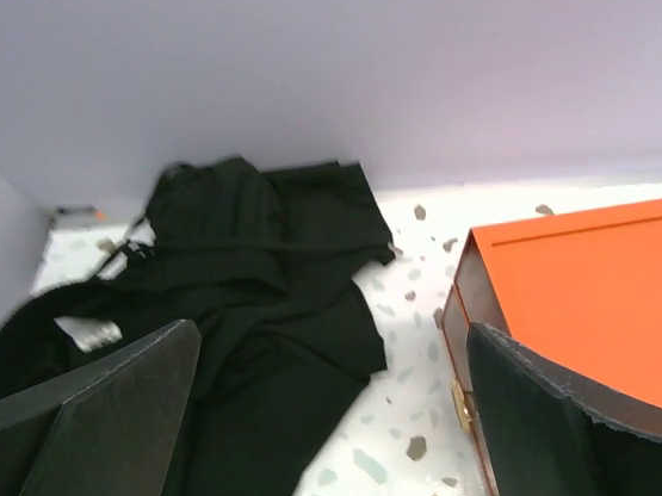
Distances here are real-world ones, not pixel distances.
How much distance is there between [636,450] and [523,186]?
0.471 m

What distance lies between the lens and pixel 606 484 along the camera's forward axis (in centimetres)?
6.5

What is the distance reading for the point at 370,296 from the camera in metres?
0.427

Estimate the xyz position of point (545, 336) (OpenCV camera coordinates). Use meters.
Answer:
(0.117, 0.048, 0.245)

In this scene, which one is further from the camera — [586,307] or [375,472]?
[375,472]

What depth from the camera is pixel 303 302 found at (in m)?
0.398

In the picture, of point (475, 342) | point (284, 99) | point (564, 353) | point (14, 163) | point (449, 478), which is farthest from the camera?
point (14, 163)

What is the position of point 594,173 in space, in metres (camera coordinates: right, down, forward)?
(0.291, -0.082, 0.495)

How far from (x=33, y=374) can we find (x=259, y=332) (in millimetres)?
183

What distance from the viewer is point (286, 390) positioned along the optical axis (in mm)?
354

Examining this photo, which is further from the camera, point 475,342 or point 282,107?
point 282,107

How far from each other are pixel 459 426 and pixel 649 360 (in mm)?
161

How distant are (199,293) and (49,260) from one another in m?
0.203

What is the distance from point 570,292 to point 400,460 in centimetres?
18.4

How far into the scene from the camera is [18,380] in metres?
0.371

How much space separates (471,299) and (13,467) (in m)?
0.274

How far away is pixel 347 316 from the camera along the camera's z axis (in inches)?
15.53

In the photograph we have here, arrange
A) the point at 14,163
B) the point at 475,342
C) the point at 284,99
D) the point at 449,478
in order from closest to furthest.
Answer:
the point at 475,342 < the point at 449,478 < the point at 284,99 < the point at 14,163

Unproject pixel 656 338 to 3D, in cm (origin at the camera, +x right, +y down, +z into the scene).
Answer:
(17.7, 4.9, 24.0)

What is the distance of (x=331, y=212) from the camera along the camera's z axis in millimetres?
465

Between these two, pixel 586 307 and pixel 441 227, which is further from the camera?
pixel 441 227

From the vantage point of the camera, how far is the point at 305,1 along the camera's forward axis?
0.338 meters

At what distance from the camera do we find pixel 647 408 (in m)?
0.078
